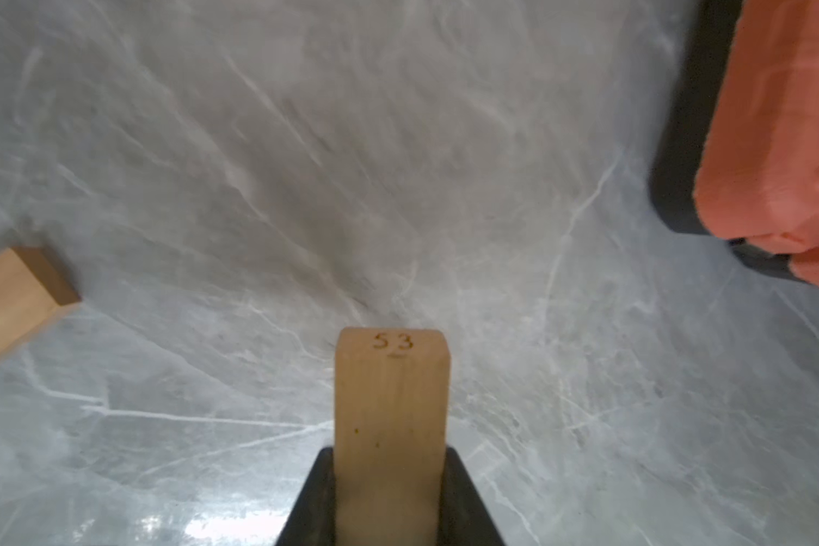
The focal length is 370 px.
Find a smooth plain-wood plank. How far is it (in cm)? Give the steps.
Location: (392, 364)
Edges: (333, 461), (443, 462)
Size in pixels = √((443 - 333)² + (462 - 461)²) = 110 px
Physical size ≈ 2.5 cm
Depth = focal length · physical size / size in pixels = 370 · 2.5 / 110 = 8.4 cm
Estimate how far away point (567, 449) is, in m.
0.183
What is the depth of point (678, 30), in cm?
18.7
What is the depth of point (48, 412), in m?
0.139
